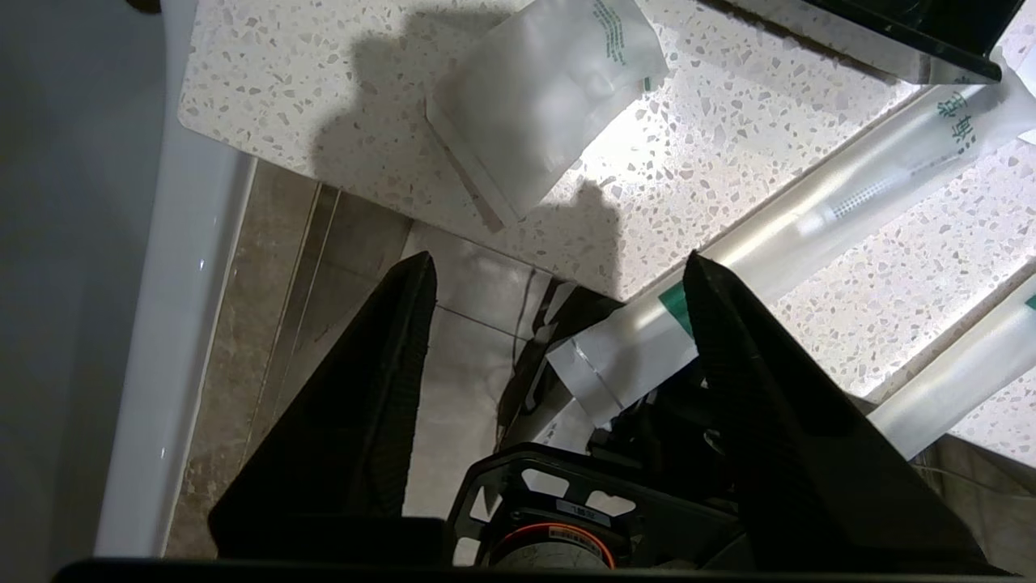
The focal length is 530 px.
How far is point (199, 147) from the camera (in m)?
0.43
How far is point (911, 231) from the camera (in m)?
0.23
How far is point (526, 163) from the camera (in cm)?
22.2
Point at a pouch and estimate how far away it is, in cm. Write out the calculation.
Location: (542, 106)
Opposite edges: (485, 36), (589, 143)
Size in pixels = √((589 - 485)² + (143 - 36)²) = 149 px
True size ≈ 5.9 cm
Distance from the camera = focal length · true size / size in pixels = 530 · 5.9 / 149 = 21.0 cm
